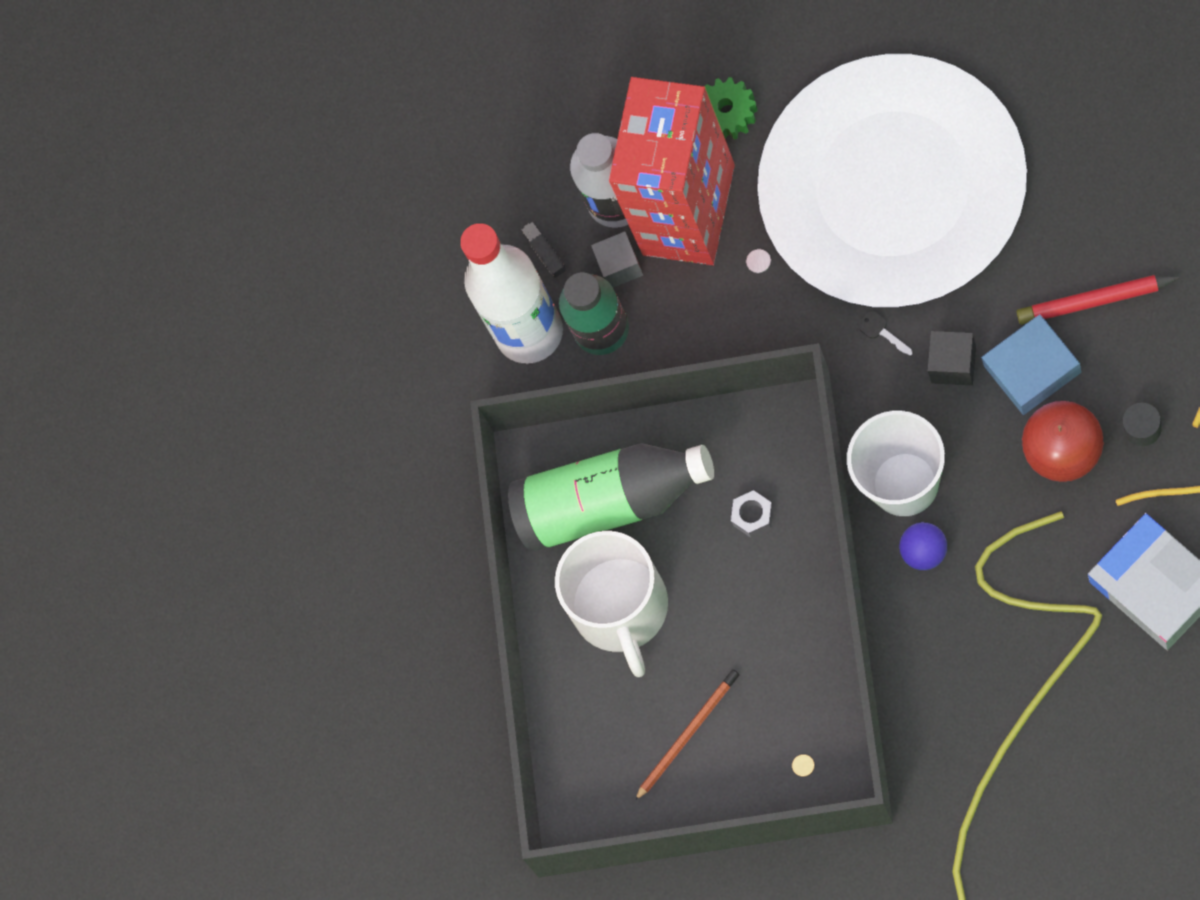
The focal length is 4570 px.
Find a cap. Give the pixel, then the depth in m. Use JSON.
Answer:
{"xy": [1142, 424], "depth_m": 3.823}

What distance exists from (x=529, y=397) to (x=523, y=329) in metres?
0.059

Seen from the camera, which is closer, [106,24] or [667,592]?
[667,592]

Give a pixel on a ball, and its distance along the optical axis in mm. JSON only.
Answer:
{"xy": [923, 546], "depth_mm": 3807}

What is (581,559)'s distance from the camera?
3.845 meters

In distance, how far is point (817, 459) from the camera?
12.737 feet

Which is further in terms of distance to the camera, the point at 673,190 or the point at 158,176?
the point at 158,176

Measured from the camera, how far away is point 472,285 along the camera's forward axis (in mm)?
3813

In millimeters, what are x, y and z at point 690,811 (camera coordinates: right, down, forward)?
(76, 302, 3810)

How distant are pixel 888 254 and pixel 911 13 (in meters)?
0.225

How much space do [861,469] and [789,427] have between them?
9.5cm

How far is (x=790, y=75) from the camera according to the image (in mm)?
3993

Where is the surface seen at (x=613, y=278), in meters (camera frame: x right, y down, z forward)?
(0.012, -0.148, 3.943)

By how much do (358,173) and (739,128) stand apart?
0.341 meters

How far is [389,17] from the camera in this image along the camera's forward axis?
4.073 m

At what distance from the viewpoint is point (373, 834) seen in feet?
12.639

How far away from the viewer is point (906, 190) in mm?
3940

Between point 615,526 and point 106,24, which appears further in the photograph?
point 106,24

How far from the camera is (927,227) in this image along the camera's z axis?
12.882 ft
